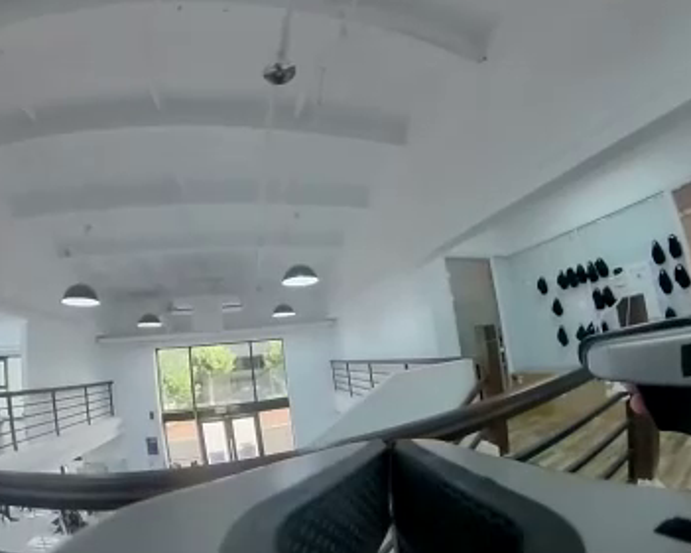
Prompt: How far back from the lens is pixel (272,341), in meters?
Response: Depth: 6.636 m.

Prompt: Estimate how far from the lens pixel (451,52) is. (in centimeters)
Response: Around 205.1 cm.

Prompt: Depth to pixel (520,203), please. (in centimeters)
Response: About 217.9 cm from the camera.

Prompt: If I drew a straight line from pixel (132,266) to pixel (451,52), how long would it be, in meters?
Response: Looks like 6.143 m.

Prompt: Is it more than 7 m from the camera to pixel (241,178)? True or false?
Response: false

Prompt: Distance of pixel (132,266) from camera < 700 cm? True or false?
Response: true

